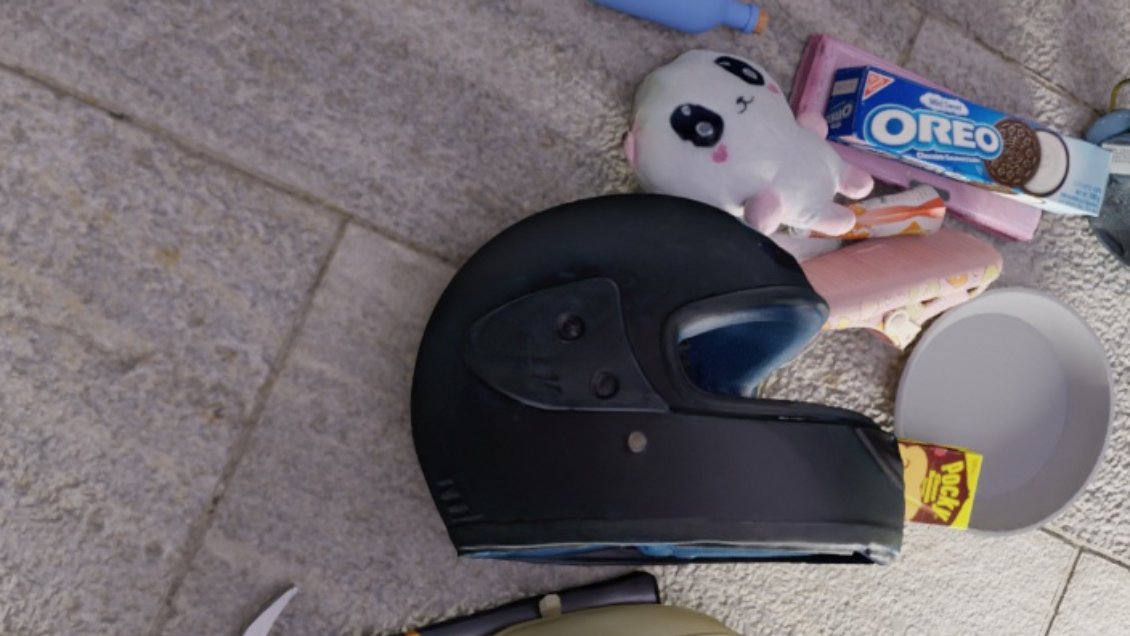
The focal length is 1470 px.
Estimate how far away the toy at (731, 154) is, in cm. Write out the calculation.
Opposite edges: (633, 100), (872, 187)
True size ≈ 17.9 cm
Size in pixels = sqrt((872 - 633)^2 + (187 - 100)^2) = 254 px
Distance = focal length * true size / size in pixels = 1470 * 17.9 / 254 = 103.6 cm
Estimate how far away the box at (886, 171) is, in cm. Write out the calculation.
Opposite edges: (789, 96), (1041, 215)
True size ≈ 21.7 cm
Size in pixels = sqrt((1041 - 789)^2 + (215 - 96)^2) = 279 px
Distance = focal length * true size / size in pixels = 1470 * 21.7 / 279 = 114.3 cm
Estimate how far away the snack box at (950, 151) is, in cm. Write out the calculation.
Opposite edges: (828, 95), (1106, 186)
True size ≈ 22.1 cm
Size in pixels = sqrt((1106 - 828)^2 + (186 - 95)^2) = 293 px
Distance = focal length * true size / size in pixels = 1470 * 22.1 / 293 = 110.9 cm
